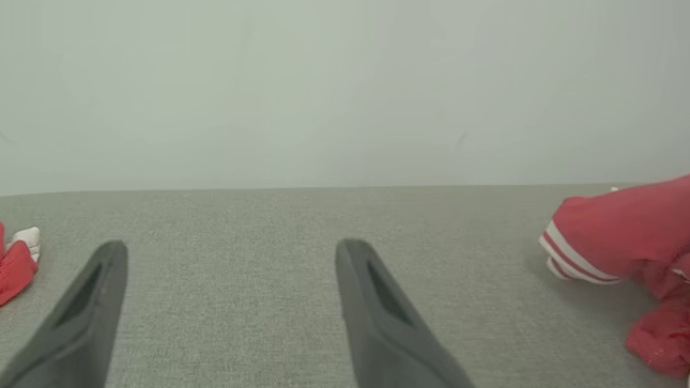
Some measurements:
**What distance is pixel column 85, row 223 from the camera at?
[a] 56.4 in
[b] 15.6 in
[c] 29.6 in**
[b] 15.6 in

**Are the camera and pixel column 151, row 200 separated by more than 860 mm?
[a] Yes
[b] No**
[b] No

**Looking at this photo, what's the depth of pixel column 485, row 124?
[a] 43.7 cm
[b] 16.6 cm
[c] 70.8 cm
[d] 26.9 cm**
[c] 70.8 cm

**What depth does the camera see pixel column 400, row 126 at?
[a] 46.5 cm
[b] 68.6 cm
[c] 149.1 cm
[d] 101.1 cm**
[b] 68.6 cm

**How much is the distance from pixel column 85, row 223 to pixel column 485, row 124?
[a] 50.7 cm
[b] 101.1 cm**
[a] 50.7 cm

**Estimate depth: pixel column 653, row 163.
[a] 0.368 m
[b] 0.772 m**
[b] 0.772 m

